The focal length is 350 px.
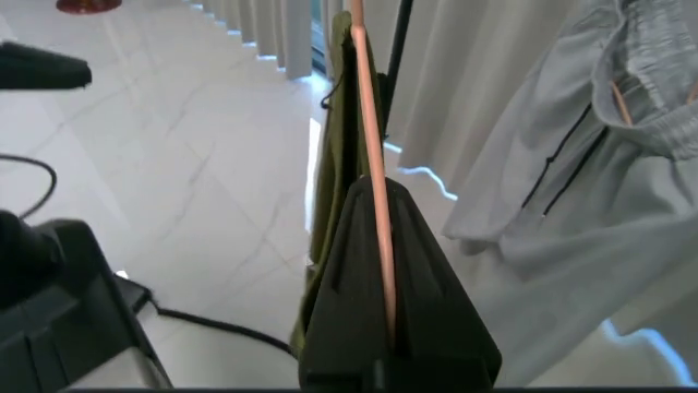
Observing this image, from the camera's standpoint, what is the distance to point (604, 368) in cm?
110.5

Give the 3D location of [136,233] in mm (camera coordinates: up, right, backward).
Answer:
(-134, -760, -1257)

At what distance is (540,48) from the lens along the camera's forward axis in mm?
1035

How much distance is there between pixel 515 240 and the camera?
22.32 inches

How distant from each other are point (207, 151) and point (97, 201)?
18.29 inches

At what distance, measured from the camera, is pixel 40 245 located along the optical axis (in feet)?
1.242

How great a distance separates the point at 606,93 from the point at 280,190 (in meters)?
1.221

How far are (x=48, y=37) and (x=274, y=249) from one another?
6.559 feet

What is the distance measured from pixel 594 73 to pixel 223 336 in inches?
42.97

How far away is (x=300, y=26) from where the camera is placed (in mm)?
1830

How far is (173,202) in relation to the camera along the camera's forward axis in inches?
53.68

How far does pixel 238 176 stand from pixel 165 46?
47.42 inches

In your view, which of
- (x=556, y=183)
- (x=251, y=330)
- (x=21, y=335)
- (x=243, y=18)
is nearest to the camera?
(x=21, y=335)

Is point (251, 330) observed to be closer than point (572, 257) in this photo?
No

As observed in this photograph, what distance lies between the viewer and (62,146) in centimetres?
146.5

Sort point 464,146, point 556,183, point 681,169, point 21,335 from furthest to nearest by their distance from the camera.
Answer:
point 464,146, point 556,183, point 21,335, point 681,169

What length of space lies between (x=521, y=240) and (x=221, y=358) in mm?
891

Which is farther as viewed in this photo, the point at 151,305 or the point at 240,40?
the point at 240,40

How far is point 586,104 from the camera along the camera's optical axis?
45.1cm

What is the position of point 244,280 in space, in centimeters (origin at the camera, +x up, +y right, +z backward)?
(-28.4, -34.9, -118.9)

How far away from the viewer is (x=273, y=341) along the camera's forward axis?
1.065 metres

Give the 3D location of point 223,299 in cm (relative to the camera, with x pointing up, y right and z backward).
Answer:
(-33.6, -40.5, -113.5)

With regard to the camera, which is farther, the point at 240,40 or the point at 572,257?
the point at 240,40
